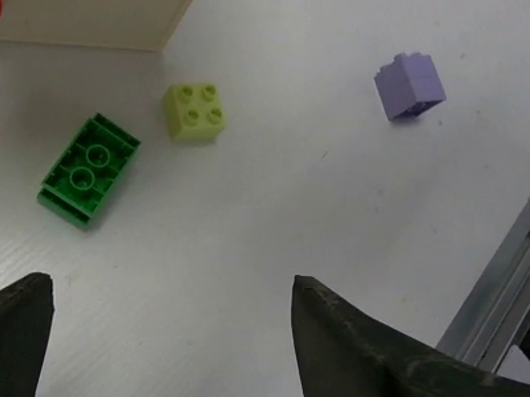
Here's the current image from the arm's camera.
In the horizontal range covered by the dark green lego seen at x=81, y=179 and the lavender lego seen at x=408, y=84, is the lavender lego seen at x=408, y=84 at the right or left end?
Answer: right
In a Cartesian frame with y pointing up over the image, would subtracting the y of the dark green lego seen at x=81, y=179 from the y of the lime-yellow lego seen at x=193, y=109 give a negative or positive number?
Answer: positive
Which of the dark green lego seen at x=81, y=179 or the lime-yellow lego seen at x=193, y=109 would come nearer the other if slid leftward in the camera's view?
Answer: the lime-yellow lego
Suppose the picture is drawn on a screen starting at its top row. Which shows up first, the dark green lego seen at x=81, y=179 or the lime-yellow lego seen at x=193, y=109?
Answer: the lime-yellow lego
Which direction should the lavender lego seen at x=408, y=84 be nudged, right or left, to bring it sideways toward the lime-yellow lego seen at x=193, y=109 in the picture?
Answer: left
